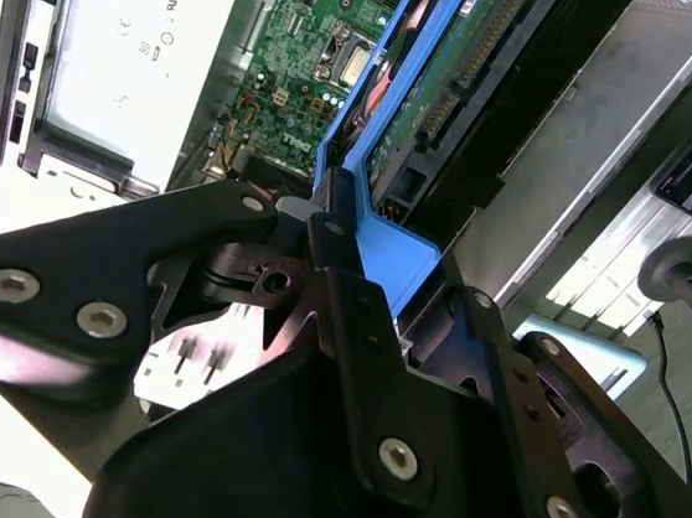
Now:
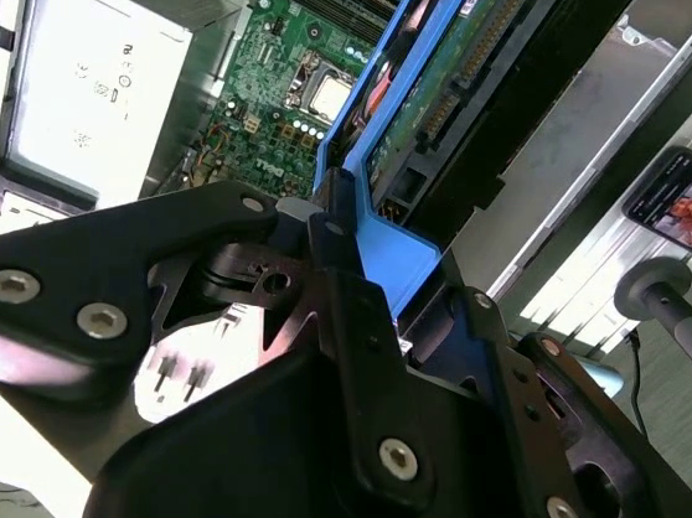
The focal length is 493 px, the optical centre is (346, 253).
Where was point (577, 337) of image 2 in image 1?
[599, 319]
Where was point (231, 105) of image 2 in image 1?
[260, 77]
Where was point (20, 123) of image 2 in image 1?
[59, 82]
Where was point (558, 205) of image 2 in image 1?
[601, 169]
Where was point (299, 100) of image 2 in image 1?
[329, 73]
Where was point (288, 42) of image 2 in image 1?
[319, 13]
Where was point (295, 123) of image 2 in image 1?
[324, 96]
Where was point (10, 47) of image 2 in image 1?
[53, 1]
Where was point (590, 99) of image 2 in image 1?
[627, 68]
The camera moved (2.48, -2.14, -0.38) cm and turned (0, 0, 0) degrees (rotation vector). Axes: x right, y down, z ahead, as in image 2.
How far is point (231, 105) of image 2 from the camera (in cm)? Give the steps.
Match in image 1: (260, 77)
Lens distortion: small
Without the rotation = (260, 77) rotated by (0, 0, 0) degrees = (260, 77)
Shift in x = 260 - 231 = 29 px
Pixels from centre = 260 - 346 = -86 px
Depth = (focal length · move right - pixels from centre · move ahead) / shift = (493 · 2.48 - (-86) · (-0.38)) / 29 = (1222.64 - 32.68) / 29 = 1189.96 / 29 = 41.0 cm
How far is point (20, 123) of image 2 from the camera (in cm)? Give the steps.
Match in image 1: (59, 82)
Lens distortion: small
Without the rotation = (59, 82) rotated by (0, 0, 0) degrees = (59, 82)
Shift in y = 82 - 123 = -41 px
Pixels from centre = 82 - 253 = -171 px
Depth = (focal length · move down - pixels from centre · move ahead) / shift = (493 · (-2.14) - (-171) · (-0.38)) / (-41) = (-1055.02 - 64.98) / (-41) = -1120 / (-41) = 27.3 cm
